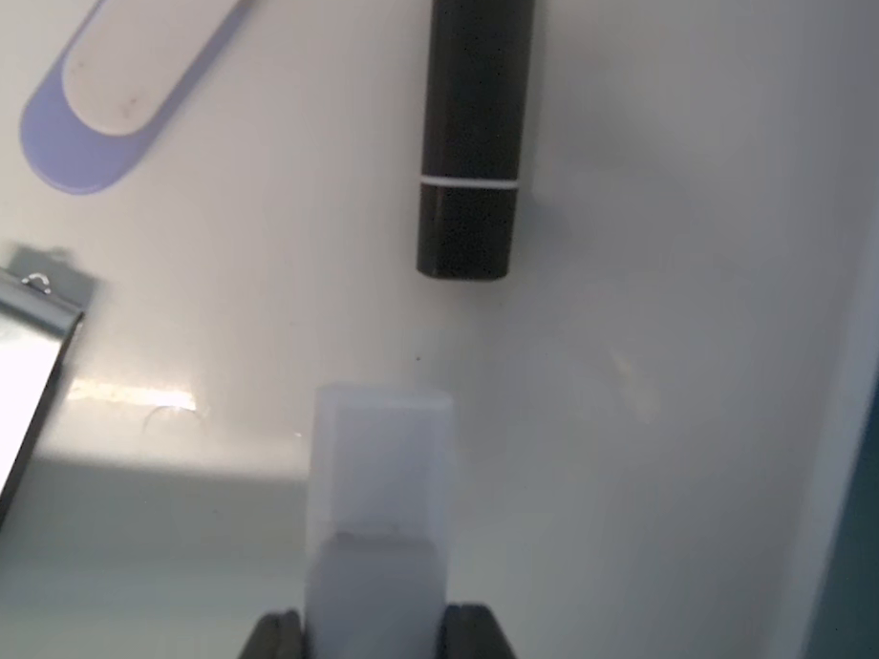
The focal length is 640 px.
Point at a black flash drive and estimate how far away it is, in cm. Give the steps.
Position in the image: (464, 196)
Edge pixels: (426, 97), (526, 104)
Size in pixels = sqrt((526 - 426)**2 + (104 - 97)**2) = 100 px
Real size ~ 1.9 cm
Distance from the camera = focal length * real size / size in pixels = 640 * 1.9 / 100 = 12.2 cm
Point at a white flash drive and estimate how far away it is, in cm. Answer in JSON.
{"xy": [159, 25], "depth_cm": 11.3}
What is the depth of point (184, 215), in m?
0.123
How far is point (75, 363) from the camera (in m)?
0.128
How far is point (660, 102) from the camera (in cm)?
12.7
